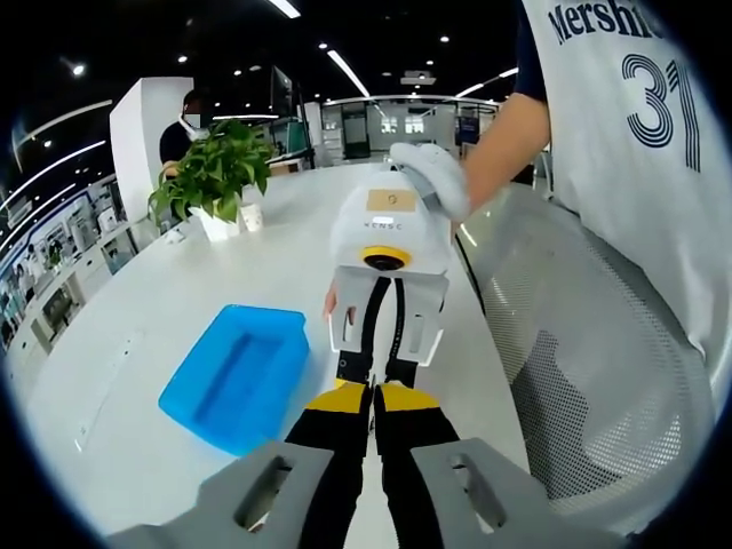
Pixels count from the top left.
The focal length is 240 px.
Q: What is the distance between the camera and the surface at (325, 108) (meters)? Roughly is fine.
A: Seen from the camera, the surface at (325, 108) lies at a depth of 4.90 meters.
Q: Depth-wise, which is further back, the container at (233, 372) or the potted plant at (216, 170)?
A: Depth comparison of the container at (233, 372) and the potted plant at (216, 170): the farther is the potted plant.
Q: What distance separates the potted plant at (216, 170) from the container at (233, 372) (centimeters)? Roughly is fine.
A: Going straight from the potted plant at (216, 170) to the container at (233, 372) covers 45 centimeters.
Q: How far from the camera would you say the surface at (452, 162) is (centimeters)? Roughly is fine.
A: In this image, the depth of the surface at (452, 162) is roughly 12 centimeters.
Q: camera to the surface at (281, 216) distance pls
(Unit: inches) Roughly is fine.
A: In camera coordinates, the surface at (281, 216) has a depth of 29 inches.
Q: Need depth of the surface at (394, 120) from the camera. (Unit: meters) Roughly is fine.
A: Looking through the camera, the surface at (394, 120) is about 4.94 meters away.
